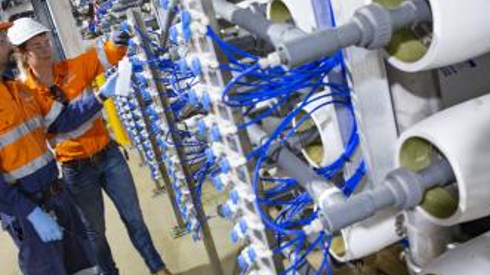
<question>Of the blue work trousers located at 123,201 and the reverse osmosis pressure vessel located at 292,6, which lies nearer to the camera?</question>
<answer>the reverse osmosis pressure vessel</answer>
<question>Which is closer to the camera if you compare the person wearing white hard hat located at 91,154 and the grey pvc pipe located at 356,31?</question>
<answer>the grey pvc pipe</answer>
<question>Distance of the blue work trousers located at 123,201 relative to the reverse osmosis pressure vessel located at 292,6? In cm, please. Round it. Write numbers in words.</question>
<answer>one hundred ninety-four centimetres</answer>
